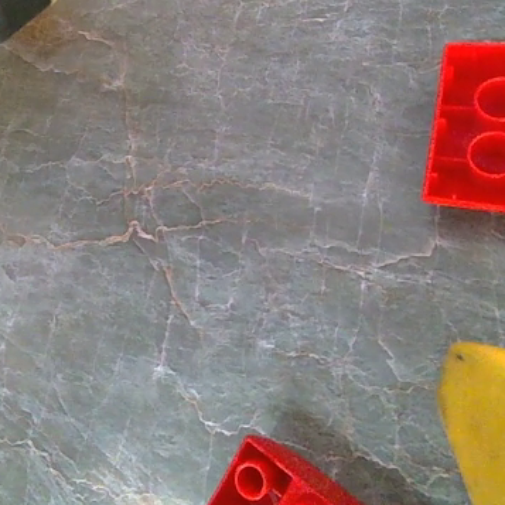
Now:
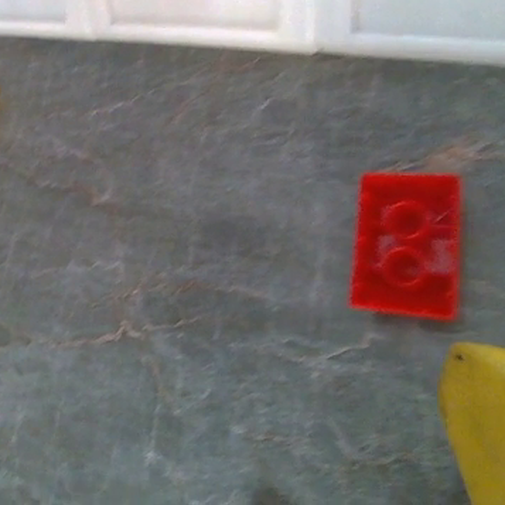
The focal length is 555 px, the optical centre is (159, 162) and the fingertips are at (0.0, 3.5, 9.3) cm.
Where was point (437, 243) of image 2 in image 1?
out of view
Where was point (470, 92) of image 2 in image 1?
out of view
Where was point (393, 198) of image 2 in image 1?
[485, 74]
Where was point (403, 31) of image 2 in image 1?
out of view
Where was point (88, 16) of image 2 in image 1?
out of view
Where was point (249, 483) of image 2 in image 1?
[277, 403]
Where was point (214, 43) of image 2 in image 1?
out of view
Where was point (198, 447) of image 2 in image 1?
[217, 363]
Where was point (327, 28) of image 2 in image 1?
out of view
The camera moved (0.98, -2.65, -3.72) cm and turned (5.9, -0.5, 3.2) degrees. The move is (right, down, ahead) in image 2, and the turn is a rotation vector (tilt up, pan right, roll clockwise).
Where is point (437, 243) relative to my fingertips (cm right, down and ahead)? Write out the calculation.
Match in image 1: out of view, so can't triangulate
Estimated depth ~ 18.1 cm
Right of the camera = (x - centre x) * depth / focal length = (437 - 159) * 18.1 / 555 = 9.1 cm
Down from the camera = (y - centre y) * depth / focal length = (243 - 162) * 18.1 / 555 = 2.6 cm
Offset = (right, down, depth) - fingertips = (9.1, 2.6, 18.1) - (0.0, 3.5, 9.3) = (9.1, -0.9, 8.8) cm
Is that point where the fingertips would close? no
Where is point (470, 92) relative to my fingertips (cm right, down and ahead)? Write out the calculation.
Match in image 1: out of view, so can't triangulate
Estimated depth ~ 21.3 cm
Right of the camera = (x - centre x) * depth / focal length = (470 - 159) * 21.3 / 555 = 11.9 cm
Down from the camera = (y - centre y) * depth / focal length = (92 - 162) * 21.3 / 555 = -2.7 cm
Offset = (right, down, depth) - fingertips = (11.9, -2.7, 21.3) - (0.0, 3.5, 9.3) = (11.9, -6.2, 12.0) cm
Is that point where the fingertips would close? no
